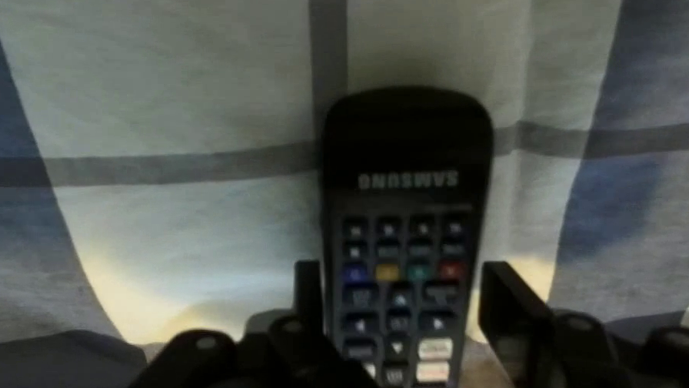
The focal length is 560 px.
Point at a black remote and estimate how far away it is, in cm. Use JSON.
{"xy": [407, 142], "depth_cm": 14.3}
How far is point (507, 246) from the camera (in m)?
0.19
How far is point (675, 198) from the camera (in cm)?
17.8
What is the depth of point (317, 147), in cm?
15.9
